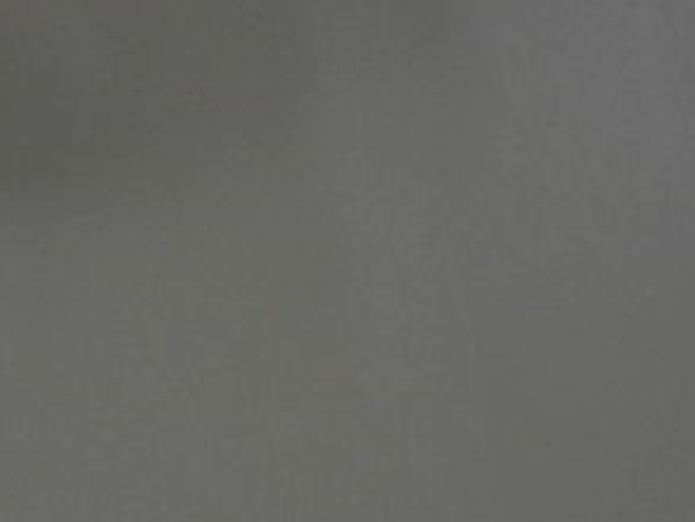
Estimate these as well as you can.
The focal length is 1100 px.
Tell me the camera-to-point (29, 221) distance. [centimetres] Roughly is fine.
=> 35 centimetres
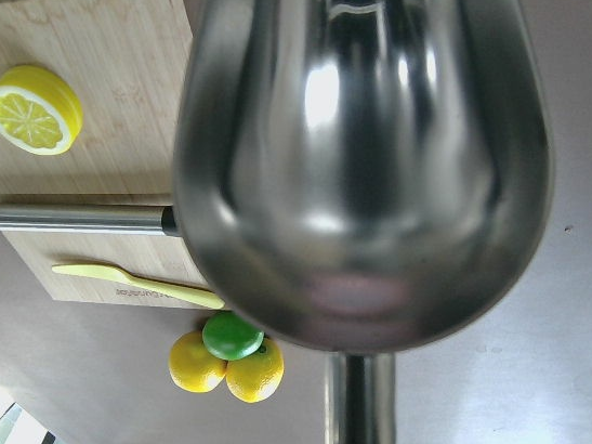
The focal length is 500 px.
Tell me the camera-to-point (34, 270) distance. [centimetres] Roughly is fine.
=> 52 centimetres
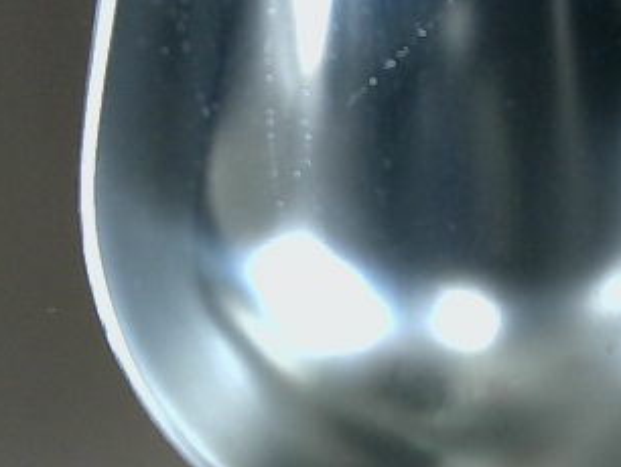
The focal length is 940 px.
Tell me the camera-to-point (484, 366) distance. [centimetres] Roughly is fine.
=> 14 centimetres
